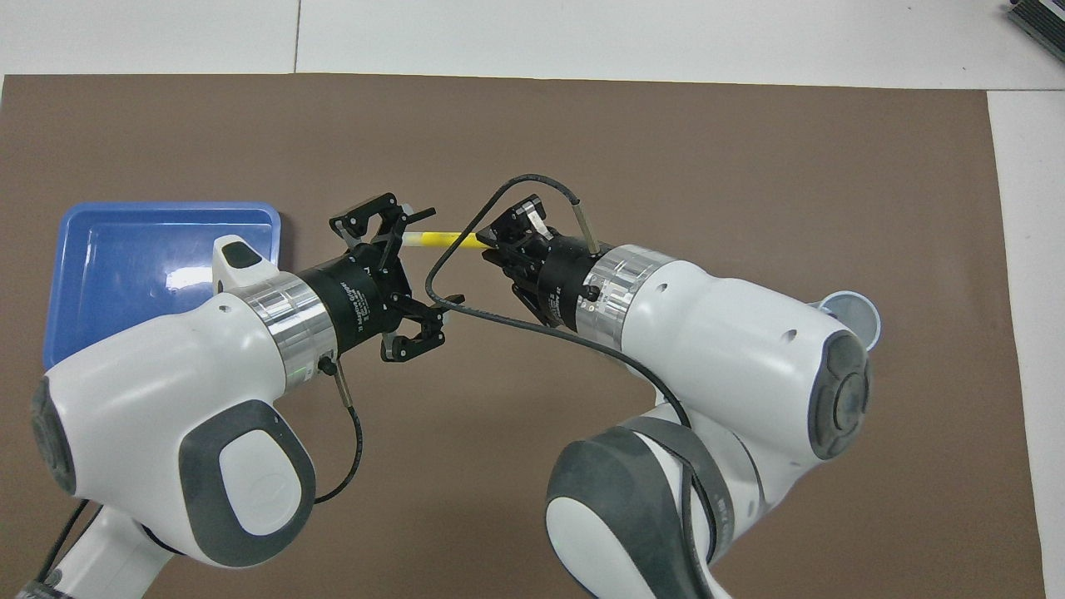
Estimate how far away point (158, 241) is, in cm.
88.7
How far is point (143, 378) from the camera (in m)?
0.344
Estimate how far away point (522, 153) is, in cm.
92.0
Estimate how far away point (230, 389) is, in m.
0.379
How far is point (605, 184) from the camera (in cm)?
91.7
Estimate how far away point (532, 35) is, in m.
0.942
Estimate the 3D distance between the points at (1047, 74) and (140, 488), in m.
1.329
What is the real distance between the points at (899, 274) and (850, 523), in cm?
38.9
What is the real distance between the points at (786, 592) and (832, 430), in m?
0.658
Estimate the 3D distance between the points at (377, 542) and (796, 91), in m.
0.960
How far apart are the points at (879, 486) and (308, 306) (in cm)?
84.8
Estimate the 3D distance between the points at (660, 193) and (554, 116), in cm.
21.3
